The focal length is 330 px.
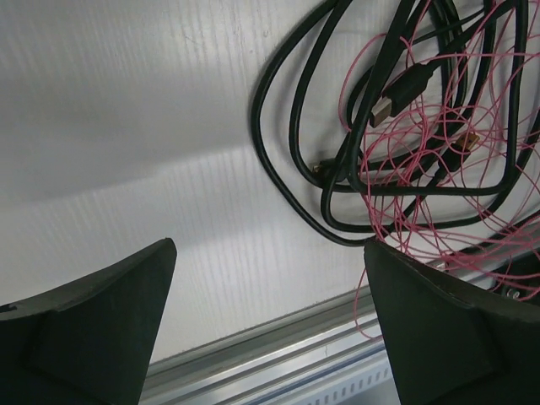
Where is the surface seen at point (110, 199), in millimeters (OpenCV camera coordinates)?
(-88, -4, 179)

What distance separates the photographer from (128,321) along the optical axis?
0.101 meters

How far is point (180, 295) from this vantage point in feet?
0.742

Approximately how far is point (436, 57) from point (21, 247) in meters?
0.256

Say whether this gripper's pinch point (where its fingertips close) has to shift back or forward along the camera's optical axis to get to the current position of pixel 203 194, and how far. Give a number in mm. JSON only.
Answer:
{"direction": "forward", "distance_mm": 48}

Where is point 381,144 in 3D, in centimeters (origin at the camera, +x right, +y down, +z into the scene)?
(7.6, -4.4, 22.9)

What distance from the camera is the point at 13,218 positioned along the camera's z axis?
0.166 meters

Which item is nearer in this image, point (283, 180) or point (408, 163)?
point (283, 180)

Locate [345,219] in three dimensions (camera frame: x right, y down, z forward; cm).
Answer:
(5.5, 0.9, 24.9)

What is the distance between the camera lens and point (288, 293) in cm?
26.4

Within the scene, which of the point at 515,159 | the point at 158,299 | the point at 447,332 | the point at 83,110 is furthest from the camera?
the point at 515,159

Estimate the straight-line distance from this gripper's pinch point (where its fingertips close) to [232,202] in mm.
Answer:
66

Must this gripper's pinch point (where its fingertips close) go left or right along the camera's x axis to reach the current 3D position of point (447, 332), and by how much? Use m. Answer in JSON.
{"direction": "right", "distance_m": 0.043}

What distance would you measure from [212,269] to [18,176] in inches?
4.74

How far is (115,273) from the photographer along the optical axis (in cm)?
10.0

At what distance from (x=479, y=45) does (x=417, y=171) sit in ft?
0.299

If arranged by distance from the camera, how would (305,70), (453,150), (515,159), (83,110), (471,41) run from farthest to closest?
(515,159), (453,150), (471,41), (305,70), (83,110)

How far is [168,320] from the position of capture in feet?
0.761

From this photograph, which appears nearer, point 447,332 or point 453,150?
point 447,332

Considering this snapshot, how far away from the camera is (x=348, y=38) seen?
0.185m

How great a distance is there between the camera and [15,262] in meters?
0.176

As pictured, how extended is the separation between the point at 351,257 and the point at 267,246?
0.079 metres

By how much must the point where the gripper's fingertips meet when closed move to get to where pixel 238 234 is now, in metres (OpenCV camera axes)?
(-0.021, 0.001, 0.071)

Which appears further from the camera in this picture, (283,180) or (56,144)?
(283,180)

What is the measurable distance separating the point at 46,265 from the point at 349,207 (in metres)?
0.196

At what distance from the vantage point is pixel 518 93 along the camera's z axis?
0.241 meters

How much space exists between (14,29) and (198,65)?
0.075m
